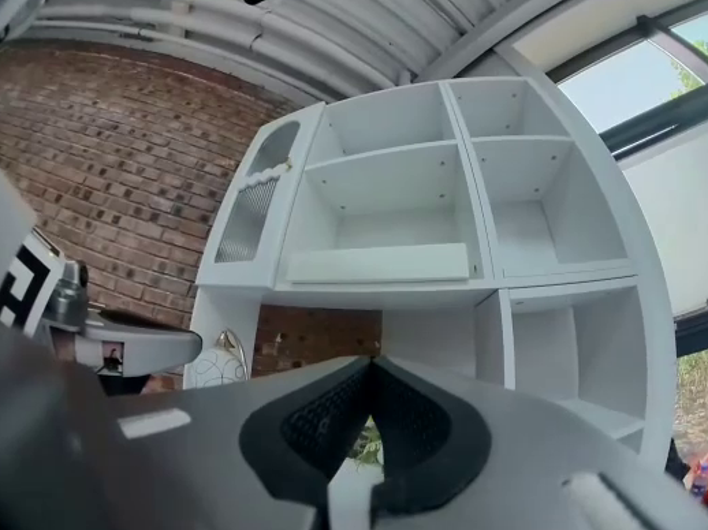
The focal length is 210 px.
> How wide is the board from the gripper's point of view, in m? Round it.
Approximately 0.06 m
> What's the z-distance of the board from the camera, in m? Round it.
Approximately 0.34 m
